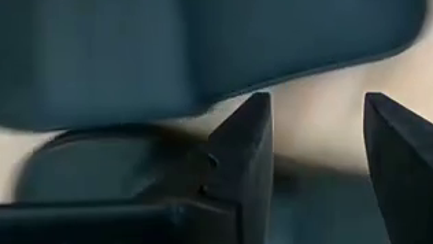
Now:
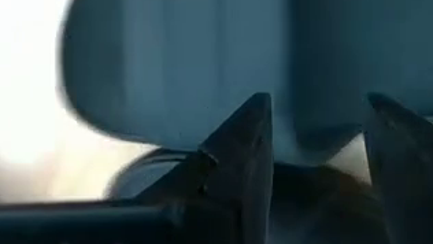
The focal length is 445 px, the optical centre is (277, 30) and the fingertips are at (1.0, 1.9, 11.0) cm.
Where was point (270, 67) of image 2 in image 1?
[172, 58]
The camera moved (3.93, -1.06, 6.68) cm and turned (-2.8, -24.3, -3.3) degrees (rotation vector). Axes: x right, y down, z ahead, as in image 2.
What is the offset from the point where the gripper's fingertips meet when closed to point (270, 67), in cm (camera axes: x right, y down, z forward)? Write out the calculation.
Same point in image 1: (172, 58)
Lens distortion: small
With the camera's turn undone = (172, 58) rotated by (2.8, 24.3, 3.3) degrees = (363, 35)
Parallax in x = 363 - 270 = 93 px
Pixels from centre = 363 - 277 = 86 px
Depth = (focal length · move right - pixels from centre · move ahead) / parallax = (445 · 3.93 - 86 · 6.68) / 93 = (1748.85 - 574.48) / 93 = 1174.37 / 93 = 12.6 cm
Right of the camera = (x - centre x) · depth / focal length = (270 - 277) · 12.6 / 445 = -0.2 cm
Down from the camera = (y - centre y) · depth / focal length = (67 - 30) · 12.6 / 445 = 1.0 cm
Offset = (right, down, depth) - fingertips = (-0.2, 1.0, 12.6) - (1.0, 1.9, 11.0) = (-1.2, -0.9, 1.6) cm
Between the fingers? no
